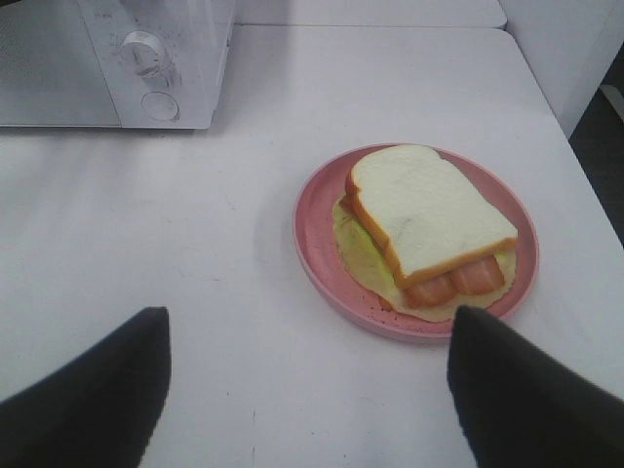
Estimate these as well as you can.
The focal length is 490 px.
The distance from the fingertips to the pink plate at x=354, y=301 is 11.0 in.
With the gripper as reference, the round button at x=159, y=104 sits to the left.
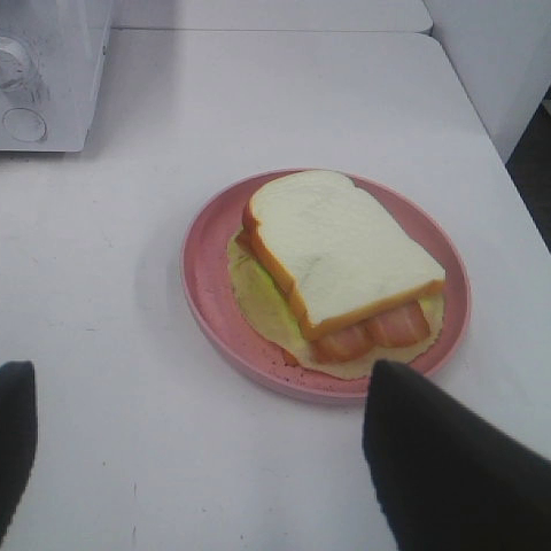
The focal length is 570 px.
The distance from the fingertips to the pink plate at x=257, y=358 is 11.0 in.
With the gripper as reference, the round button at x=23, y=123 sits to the left.
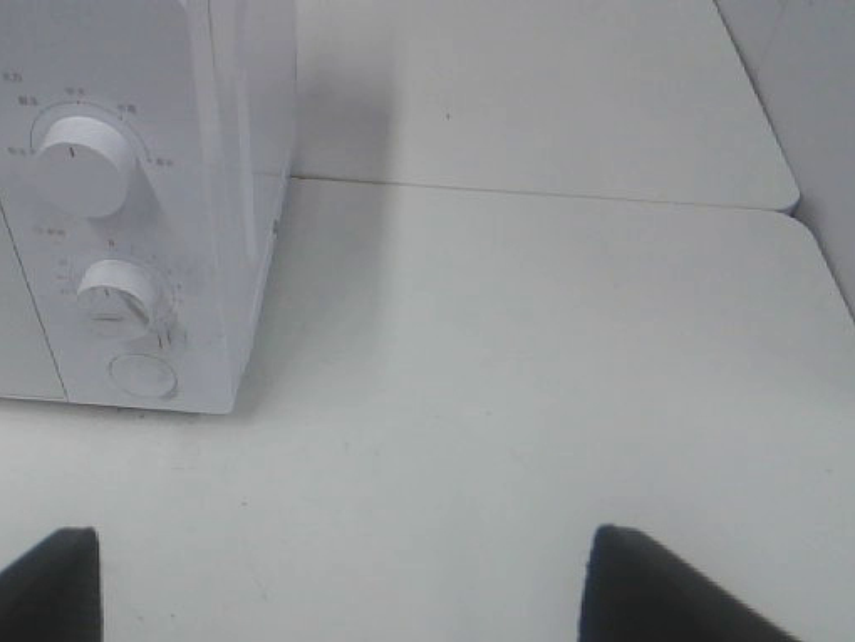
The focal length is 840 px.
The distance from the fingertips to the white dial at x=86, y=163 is 10.0 in.
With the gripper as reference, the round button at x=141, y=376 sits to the left.
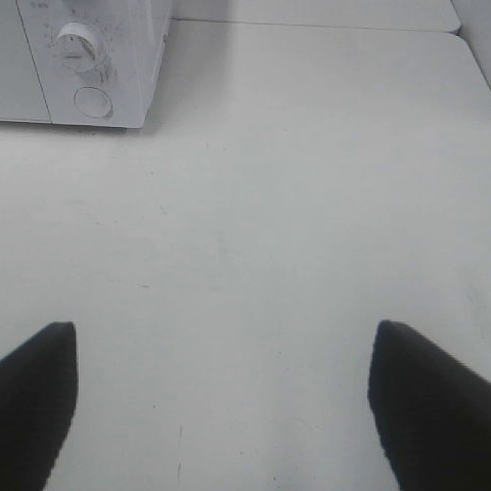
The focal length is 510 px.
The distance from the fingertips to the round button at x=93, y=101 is 16.6 in.
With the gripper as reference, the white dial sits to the left.
